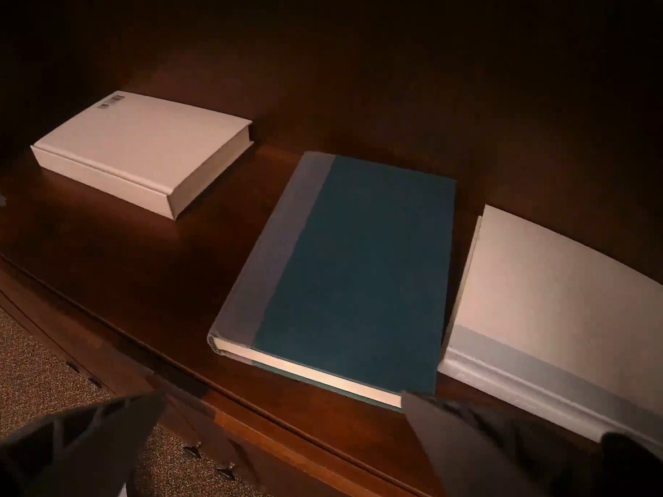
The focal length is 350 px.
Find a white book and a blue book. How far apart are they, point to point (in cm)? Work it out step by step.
White book: pixel (153, 153), depth ≈ 37.2 cm
Blue book: pixel (336, 302), depth ≈ 26.4 cm
Offset across the image ≈ 24.5 cm
Depth offset = 37.2 - 26.4 = 10.8 cm
Total distance = √(offset across the image² + depth offset²) = √(24.5² + 10.8²) = 26.8 cm
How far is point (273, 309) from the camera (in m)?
0.261
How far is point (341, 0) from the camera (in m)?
0.264
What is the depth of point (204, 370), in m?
0.270
